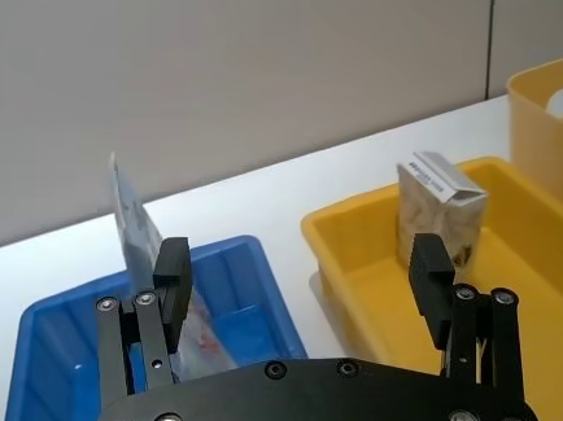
Which has the larger distance to the camera, the spot at (0, 127) or the spot at (454, 61)? -> spot at (454, 61)
How far away from the viewer does the spot at (248, 66) sit in inches? Roughly is fine. Just the number. -> 21
distance camera the spot at (402, 16)
(in inches) Roughly is fine. Just the number. -> 23
How far does the camera sit from the spot at (262, 408) in inches? Roughly is fine. Just the number. -> 5
In this image, is the spot at (352, 412) over 2 inches away from the camera? True or false? -> True
Can you tell how far the spot at (388, 140) is from the camera in inches? Roughly is fine. Just the number. -> 25
